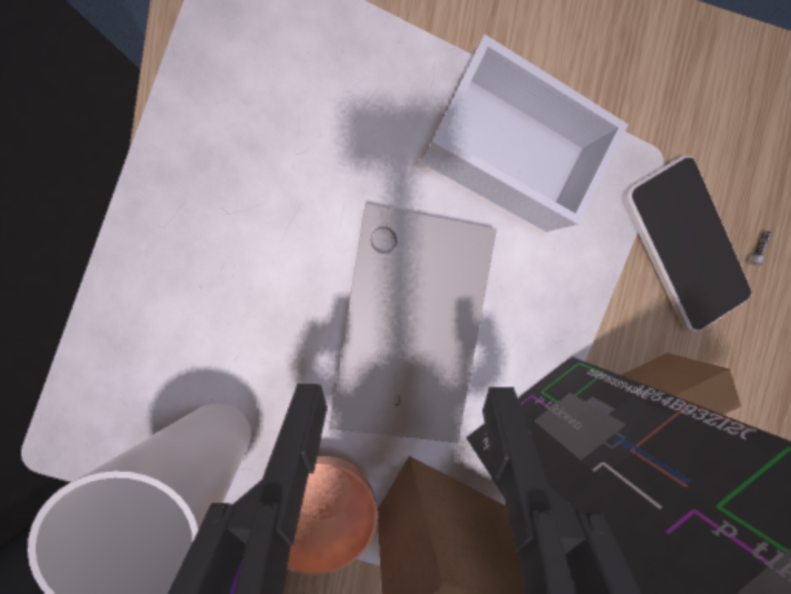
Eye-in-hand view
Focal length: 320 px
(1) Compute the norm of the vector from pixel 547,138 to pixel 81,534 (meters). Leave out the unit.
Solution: 0.398
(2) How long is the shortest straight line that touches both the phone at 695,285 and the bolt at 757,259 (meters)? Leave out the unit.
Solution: 0.014
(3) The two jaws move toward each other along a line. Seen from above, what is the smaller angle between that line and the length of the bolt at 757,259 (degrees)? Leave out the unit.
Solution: 68
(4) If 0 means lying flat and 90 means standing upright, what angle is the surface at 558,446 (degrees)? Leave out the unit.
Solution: 90
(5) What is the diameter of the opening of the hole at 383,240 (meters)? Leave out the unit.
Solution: 0.020
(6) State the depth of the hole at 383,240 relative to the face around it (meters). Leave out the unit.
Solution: 0.013
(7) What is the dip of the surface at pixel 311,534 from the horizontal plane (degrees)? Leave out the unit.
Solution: 44
